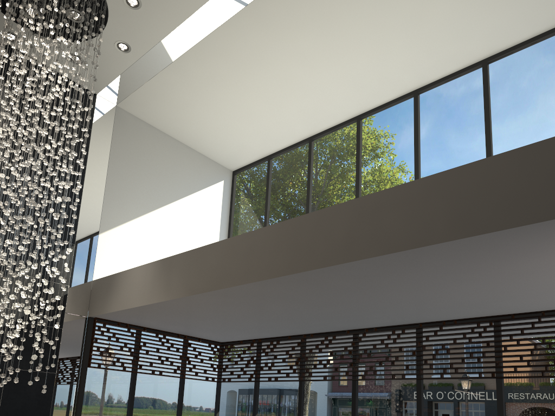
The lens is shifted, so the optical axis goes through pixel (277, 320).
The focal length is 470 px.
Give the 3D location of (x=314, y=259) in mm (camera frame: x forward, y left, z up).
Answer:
(3703, -294, 484)

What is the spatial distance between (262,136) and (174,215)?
73.4 inches

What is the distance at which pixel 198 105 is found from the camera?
667 centimetres

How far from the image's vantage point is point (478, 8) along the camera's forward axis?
489 cm

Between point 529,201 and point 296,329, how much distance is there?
3.79m

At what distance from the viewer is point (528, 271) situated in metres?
3.47

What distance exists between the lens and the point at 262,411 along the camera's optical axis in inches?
272

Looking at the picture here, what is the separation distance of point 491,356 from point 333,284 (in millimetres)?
2012

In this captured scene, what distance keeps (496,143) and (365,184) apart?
1.70 meters

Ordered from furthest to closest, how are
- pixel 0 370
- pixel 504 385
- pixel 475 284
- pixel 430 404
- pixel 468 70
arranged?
1. pixel 468 70
2. pixel 430 404
3. pixel 504 385
4. pixel 0 370
5. pixel 475 284

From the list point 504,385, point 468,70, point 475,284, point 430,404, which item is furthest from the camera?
point 468,70

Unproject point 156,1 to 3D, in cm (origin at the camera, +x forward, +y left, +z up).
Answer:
(501, 130, 341)

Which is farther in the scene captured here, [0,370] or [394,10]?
[394,10]

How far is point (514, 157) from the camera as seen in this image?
2803 millimetres

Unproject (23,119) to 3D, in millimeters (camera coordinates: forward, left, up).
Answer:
(4403, 2392, 1888)

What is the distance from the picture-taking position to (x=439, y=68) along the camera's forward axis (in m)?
5.74

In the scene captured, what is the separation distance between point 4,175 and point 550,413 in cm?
549

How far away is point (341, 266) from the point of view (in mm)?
3579

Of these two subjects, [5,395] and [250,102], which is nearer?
[5,395]

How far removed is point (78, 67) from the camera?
19.8 ft

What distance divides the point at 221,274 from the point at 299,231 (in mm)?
963

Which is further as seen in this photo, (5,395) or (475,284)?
(5,395)

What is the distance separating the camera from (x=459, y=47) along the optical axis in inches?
213
